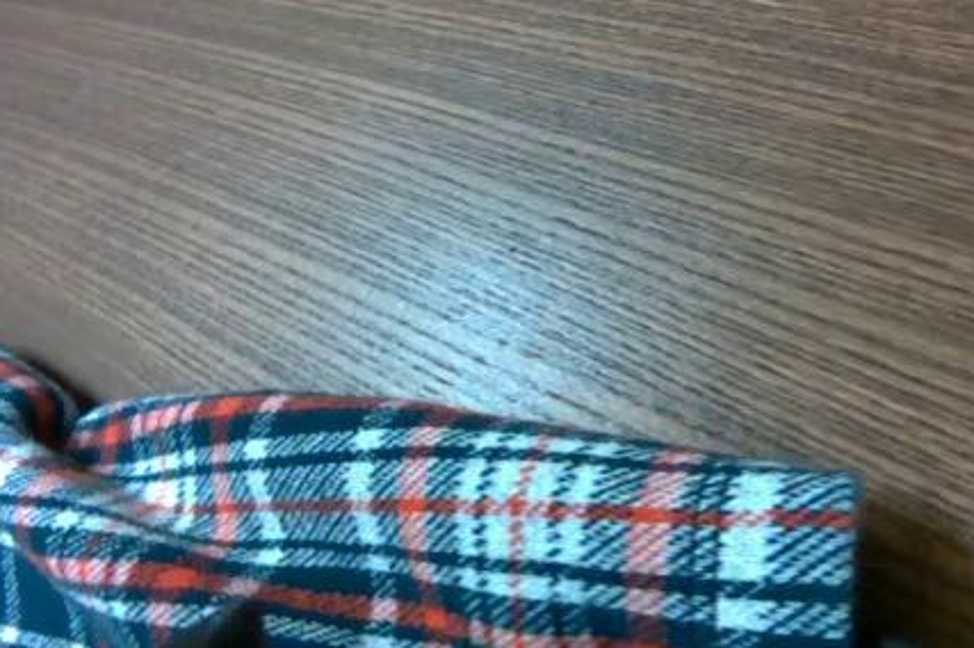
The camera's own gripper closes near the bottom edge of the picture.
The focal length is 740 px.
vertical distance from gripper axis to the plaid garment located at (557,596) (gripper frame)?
0.4 cm up
